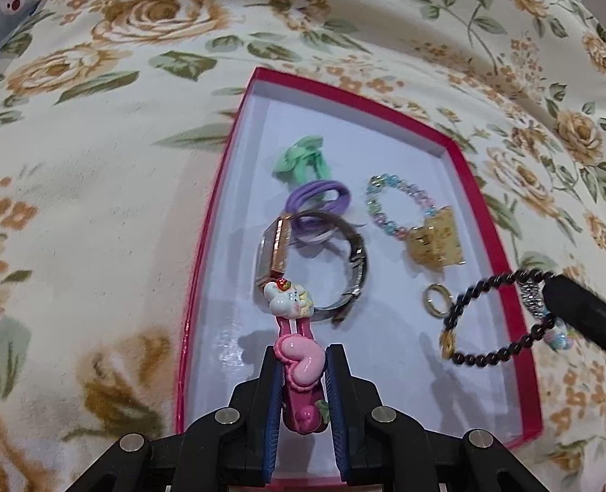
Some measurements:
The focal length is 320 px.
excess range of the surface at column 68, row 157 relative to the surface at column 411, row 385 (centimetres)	3.1
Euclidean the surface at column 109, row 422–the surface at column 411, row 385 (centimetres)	16.2
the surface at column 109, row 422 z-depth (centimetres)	11.1
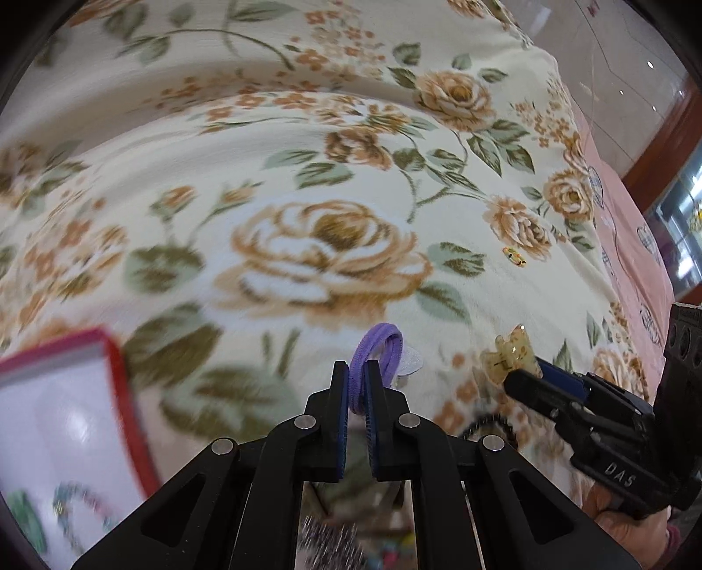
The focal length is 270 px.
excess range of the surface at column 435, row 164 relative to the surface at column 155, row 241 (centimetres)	15.0
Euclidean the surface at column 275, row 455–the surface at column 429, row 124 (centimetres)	44.0
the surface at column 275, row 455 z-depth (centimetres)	6.4
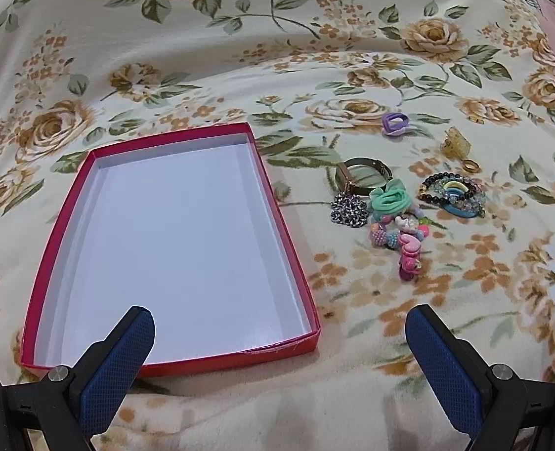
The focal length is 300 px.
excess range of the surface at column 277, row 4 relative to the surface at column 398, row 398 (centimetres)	36.6
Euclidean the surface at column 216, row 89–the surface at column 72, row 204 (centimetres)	33.8
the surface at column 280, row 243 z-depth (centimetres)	25.5
